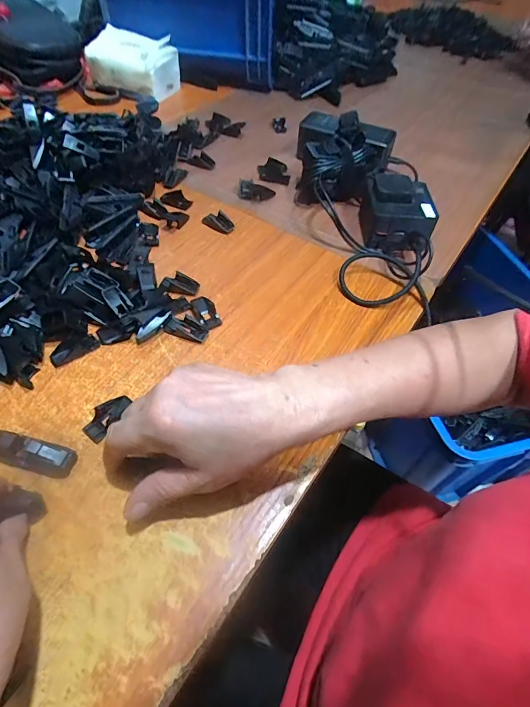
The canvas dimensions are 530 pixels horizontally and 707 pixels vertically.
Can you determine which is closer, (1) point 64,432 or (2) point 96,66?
(1) point 64,432

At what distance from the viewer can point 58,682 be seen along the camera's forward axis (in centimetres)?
22.1

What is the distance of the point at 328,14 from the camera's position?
82.4 centimetres

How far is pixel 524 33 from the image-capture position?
32.84 inches

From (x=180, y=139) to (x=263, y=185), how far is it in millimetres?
164

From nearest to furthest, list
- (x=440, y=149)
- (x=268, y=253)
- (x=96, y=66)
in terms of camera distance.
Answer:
(x=268, y=253)
(x=440, y=149)
(x=96, y=66)

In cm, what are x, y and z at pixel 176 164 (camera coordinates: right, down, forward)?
(-12.8, -27.5, 56.5)

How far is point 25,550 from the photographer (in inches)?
10.22

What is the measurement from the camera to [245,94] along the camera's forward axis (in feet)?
2.416

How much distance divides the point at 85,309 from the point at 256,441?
0.232 metres

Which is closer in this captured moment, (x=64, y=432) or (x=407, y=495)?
(x=64, y=432)

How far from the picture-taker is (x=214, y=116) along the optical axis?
25.41 inches

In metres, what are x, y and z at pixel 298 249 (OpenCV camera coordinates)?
(0.040, -0.122, 0.456)

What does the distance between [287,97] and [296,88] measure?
1.64 inches

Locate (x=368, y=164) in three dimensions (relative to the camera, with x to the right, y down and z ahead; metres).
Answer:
(0.129, -0.234, 0.483)

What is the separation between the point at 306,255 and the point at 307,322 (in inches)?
4.05

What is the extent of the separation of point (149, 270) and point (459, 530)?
13.76 inches

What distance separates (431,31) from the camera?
104.6 centimetres

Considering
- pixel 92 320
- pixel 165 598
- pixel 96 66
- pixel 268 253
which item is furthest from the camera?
pixel 96 66

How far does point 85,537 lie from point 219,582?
0.097 meters

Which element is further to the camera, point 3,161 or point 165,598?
point 3,161

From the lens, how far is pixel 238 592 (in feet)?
0.819

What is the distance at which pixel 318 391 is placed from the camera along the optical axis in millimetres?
256
